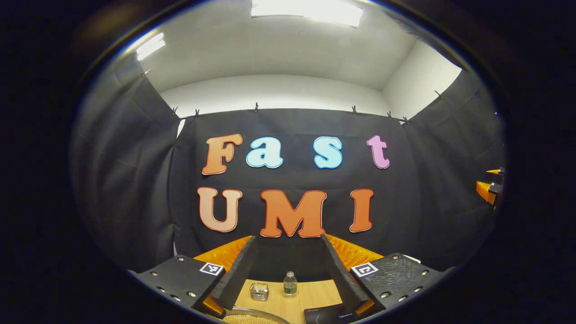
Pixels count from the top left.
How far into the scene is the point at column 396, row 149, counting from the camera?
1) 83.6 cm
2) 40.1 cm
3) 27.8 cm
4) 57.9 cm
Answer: 1
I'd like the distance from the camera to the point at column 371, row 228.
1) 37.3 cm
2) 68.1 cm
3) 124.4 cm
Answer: 2
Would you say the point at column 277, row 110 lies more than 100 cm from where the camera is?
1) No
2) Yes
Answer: 1
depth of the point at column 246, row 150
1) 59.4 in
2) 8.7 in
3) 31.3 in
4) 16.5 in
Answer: 3
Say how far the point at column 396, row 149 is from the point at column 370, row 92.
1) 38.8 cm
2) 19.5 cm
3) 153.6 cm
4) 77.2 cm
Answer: 3
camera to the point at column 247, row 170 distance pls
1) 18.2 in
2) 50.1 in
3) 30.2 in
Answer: 3
